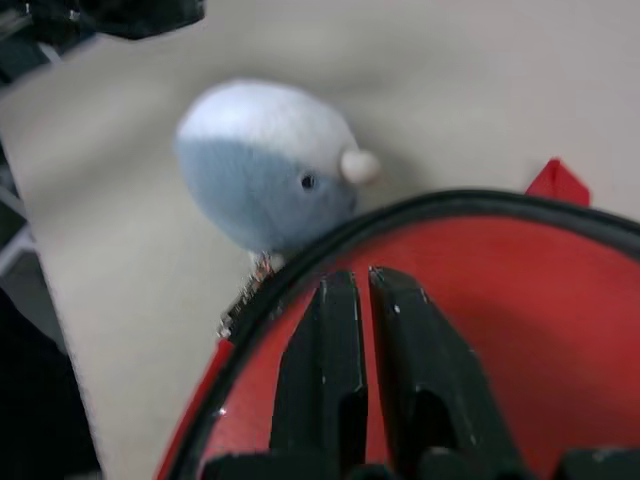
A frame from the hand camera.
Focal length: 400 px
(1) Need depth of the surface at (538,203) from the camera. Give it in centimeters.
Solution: The camera sees the surface at (538,203) at a depth of 15.3 centimetres.
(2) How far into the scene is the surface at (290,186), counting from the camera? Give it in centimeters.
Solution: The estimated depth of the surface at (290,186) from the camera is 15.4 centimetres.
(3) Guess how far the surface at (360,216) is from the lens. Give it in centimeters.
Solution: The distance from the camera to the surface at (360,216) is 15.8 centimetres.
